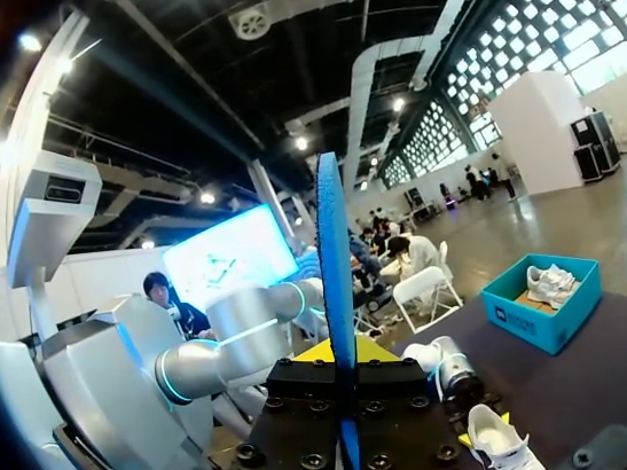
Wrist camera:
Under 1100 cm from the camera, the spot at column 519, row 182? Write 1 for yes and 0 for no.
1
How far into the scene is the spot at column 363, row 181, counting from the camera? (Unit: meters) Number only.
7.510
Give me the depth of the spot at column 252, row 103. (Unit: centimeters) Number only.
489.5
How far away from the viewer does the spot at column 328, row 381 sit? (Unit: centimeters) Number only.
7.3
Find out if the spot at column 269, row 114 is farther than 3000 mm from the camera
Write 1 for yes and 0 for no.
1
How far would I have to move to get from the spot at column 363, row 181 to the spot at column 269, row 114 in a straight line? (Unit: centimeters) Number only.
367.2
